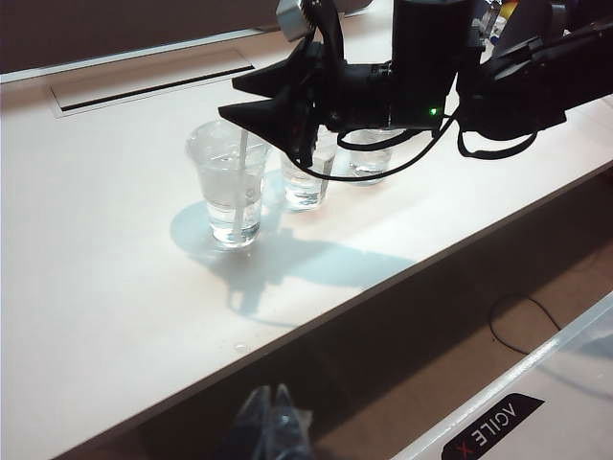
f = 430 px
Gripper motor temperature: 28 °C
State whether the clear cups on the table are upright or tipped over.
Upright
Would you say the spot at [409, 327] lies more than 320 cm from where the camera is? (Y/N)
N
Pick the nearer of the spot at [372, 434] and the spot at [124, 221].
the spot at [124, 221]
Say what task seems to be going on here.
A robot arm seems to be putting a straw into a cup or stirring with it.
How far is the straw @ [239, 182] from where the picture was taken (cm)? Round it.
50 cm
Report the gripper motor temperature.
The gripper motor temperature is 28 °C.
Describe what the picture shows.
A black robot arm reaches over a white table with its gripper at a thin stick in a clear plastic cup, with two more clear cups beside it.
